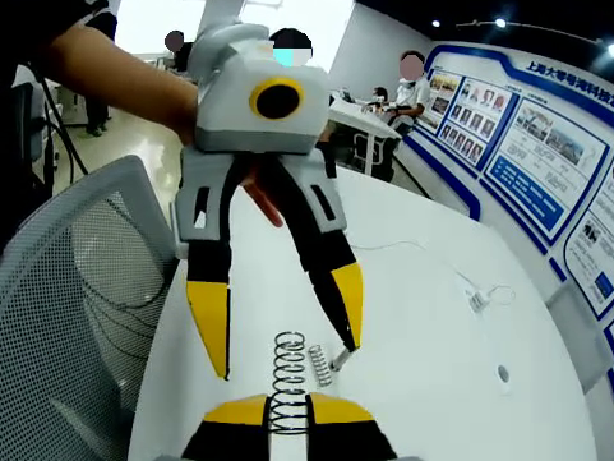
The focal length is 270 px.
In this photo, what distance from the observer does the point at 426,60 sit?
3.80 metres

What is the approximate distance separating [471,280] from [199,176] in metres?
0.68

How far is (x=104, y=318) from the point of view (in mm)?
234

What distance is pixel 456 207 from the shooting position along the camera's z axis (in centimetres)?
289.1

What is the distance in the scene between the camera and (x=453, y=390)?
314 millimetres

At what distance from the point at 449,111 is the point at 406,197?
3269 mm

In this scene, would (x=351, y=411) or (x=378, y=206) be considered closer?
(x=351, y=411)

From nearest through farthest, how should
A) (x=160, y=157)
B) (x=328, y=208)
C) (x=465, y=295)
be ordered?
(x=328, y=208) → (x=465, y=295) → (x=160, y=157)

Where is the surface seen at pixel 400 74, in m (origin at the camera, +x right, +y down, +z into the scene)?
(1.643, -2.783, 3.964)

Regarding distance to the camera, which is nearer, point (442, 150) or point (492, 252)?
point (492, 252)

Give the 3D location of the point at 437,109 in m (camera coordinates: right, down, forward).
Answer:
(1.983, -1.911, 3.481)

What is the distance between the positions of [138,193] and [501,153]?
3.11m

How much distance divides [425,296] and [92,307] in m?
0.54

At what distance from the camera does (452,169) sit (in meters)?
3.04

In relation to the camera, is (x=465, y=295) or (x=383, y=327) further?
(x=465, y=295)

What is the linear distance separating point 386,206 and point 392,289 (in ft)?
1.11

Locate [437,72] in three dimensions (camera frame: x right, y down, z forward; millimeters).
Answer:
(2142, -2678, 3500)

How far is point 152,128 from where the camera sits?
2.73m

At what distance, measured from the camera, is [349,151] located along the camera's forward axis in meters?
2.55

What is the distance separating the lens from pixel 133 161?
10.79 inches

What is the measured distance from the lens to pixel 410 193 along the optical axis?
3.033 feet

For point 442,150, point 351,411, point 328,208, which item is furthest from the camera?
point 442,150

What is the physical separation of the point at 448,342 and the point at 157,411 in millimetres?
448
